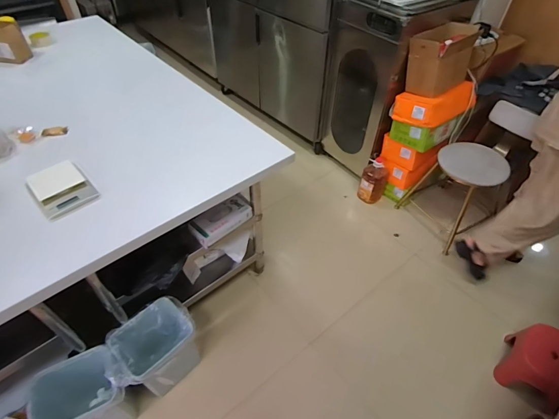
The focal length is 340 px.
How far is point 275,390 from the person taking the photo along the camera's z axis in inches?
59.23

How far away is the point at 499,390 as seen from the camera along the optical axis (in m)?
1.441

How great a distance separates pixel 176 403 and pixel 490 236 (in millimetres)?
1792

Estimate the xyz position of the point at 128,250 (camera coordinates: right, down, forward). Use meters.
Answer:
(-0.436, 0.120, 0.974)

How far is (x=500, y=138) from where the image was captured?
1942mm

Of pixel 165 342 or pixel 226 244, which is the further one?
pixel 226 244

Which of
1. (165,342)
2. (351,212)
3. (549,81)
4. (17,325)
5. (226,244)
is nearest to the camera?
(17,325)

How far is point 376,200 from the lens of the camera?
2301 mm

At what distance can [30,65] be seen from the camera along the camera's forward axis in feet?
6.164

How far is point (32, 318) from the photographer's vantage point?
3.799ft

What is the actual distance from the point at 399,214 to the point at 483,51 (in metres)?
1.049

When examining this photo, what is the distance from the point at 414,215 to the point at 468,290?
22.66 inches

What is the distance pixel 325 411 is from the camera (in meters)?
1.473

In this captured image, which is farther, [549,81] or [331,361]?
[549,81]

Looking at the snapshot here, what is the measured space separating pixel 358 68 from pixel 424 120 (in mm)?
742

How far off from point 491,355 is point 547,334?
0.243 m

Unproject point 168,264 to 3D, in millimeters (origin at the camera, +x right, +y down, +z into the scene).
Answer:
(-440, 219, 1341)

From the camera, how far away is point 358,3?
1.761m

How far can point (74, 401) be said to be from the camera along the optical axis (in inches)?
50.89

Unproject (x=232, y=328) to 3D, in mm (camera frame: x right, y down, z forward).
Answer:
(-254, 646, 1836)

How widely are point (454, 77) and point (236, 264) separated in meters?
1.511

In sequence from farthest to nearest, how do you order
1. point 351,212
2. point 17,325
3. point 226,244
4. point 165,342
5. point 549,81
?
1. point 351,212
2. point 549,81
3. point 226,244
4. point 165,342
5. point 17,325

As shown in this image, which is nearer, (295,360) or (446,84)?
(295,360)
